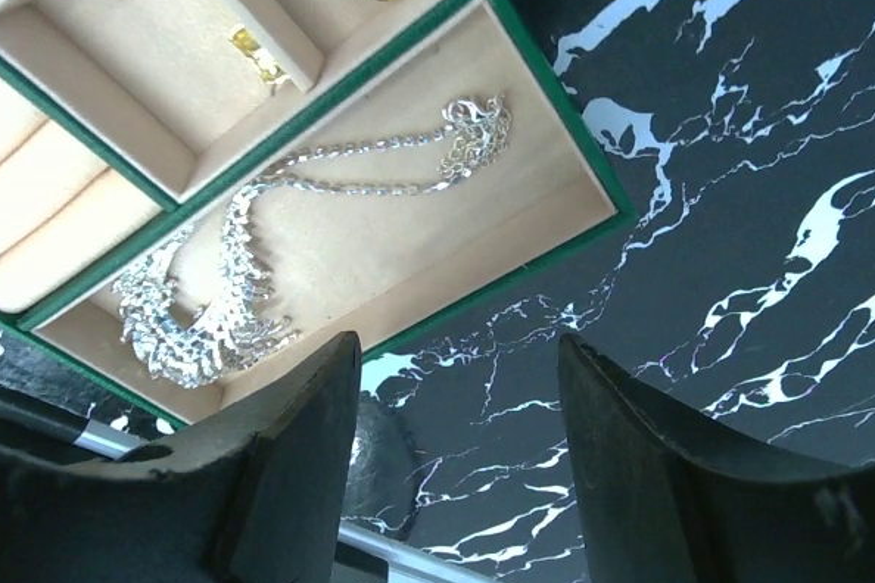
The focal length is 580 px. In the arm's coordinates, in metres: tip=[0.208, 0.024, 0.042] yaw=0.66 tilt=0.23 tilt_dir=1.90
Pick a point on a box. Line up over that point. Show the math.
Box: pixel (115, 6)
Going straight down, the gripper lands at: (449, 266)
Gap right in the picture ~ -0.072 m
Gap up in the picture ~ 0.076 m
Picture right, in the arm's axes = (cos(yaw), sin(yaw)) = (cos(0.66), sin(0.66)) = (0.790, 0.613)
Picture up, in the arm's axes = (-sin(yaw), cos(yaw)) = (-0.613, 0.790)
Move = gap right * picture right + gap up * picture up = -0.072 * (0.790, 0.613) + 0.076 * (-0.613, 0.790) = (-0.103, 0.016) m
New position = tip + move = (0.208, 0.024) + (-0.103, 0.016) = (0.105, 0.040) m
Distance to move = sqrt((-0.103)**2 + 0.016**2) = 0.104 m
Lined up before the move (within 0.02 m)? 0.104 >= 0.02, so no
